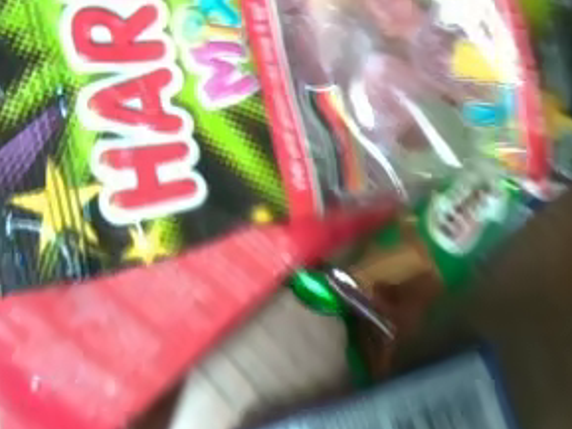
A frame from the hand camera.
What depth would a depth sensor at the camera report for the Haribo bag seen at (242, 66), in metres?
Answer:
0.162
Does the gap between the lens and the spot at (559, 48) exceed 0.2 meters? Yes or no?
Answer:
No
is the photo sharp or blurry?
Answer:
blurry
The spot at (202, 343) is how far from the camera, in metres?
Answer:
0.161
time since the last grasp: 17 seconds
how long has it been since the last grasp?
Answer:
17 seconds
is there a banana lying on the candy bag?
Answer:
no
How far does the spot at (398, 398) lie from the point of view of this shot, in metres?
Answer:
0.166
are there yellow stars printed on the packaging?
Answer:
yes
